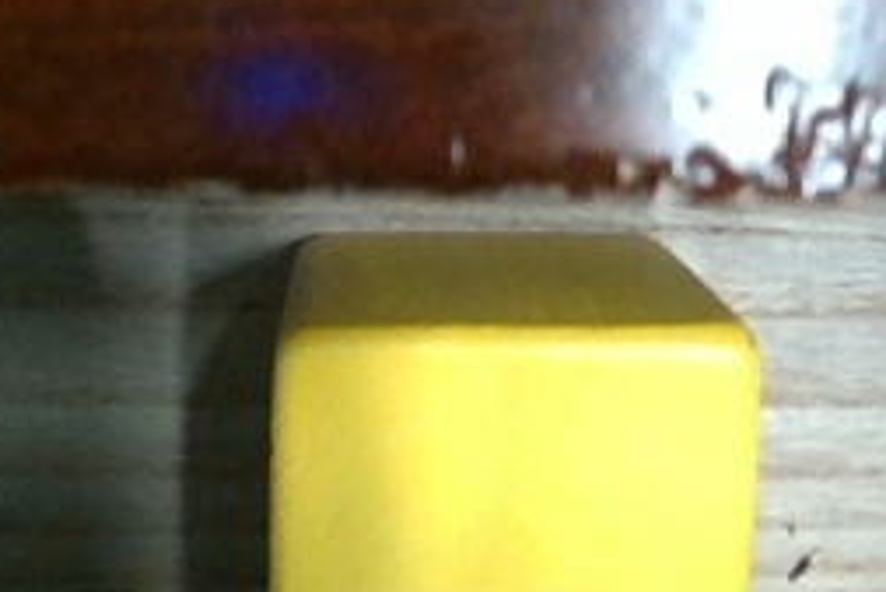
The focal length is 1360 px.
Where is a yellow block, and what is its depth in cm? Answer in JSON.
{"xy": [516, 429], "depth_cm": 13.9}
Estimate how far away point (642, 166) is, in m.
0.096
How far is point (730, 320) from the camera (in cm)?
14.7
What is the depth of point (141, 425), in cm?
17.6
